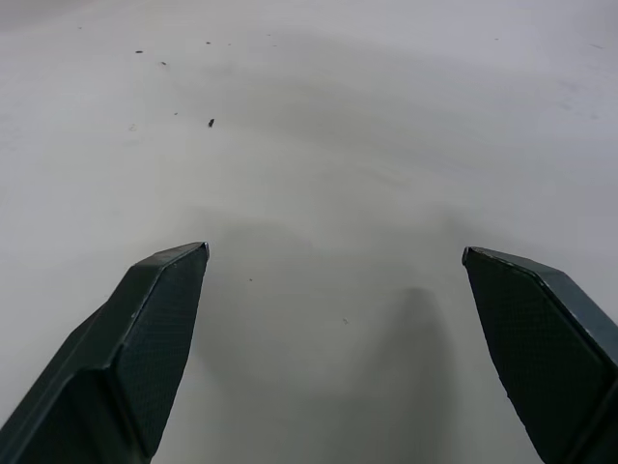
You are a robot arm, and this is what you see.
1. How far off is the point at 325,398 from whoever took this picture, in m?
~0.094 m
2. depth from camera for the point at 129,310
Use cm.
~6.4 cm
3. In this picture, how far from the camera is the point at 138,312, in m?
~0.064 m
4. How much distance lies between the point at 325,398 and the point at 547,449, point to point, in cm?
~4.7 cm
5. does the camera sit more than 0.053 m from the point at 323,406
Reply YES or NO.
YES
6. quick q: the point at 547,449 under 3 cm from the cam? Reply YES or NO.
NO
